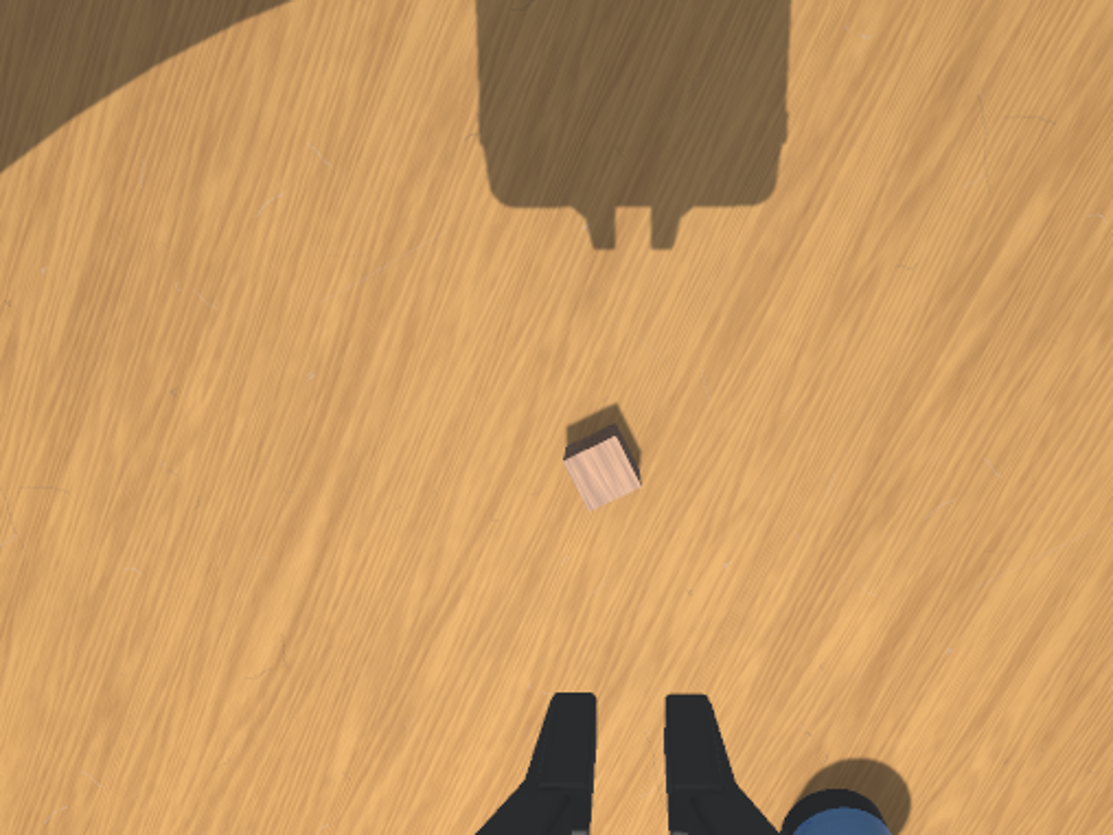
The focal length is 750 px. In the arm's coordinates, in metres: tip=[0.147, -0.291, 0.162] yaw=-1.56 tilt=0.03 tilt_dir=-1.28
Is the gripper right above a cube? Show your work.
Cube: pixel (601, 467)
Where the gripper would land: (620, 453)
Offset right in the picture ≈ -0.009 m
Offset up in the picture ≈ -0.007 m
Picture right, in the arm's axes = (cos(yaw), sin(yaw)) = (cos(-1.56), sin(-1.56)) = (0.011, -1.000)
Picture up, in the arm's axes = (-sin(yaw), cos(yaw)) = (1.000, 0.011)
Move = offset right × picture right + offset up × picture up = -0.009 × (0.011, -1.000) + (-0.007) × (1.000, 0.011) = (-0.007, 0.009) m
New position = tip + move = (0.147, -0.291) + (-0.007, 0.009) = (0.140, -0.282) m
Distance to move = √((-0.007)² + 0.009²) = 0.011 m
Lined up (within 0.02 m)? 0.011 < 0.02, so yes
